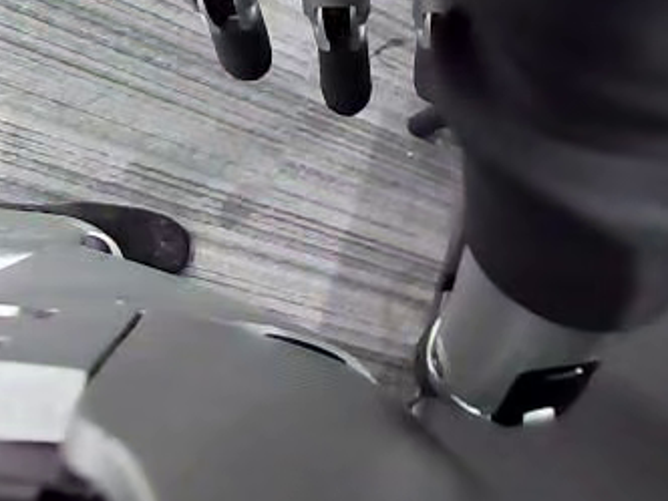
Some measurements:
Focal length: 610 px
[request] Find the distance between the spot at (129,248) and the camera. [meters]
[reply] 0.512 m
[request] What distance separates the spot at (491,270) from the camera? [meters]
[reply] 0.097 m
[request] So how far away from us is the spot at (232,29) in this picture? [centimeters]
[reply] 16.6 cm
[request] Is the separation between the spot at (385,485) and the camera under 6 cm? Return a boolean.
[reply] false
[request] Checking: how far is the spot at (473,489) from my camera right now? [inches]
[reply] 4.7 in
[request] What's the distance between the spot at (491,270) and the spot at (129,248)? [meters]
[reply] 0.454 m
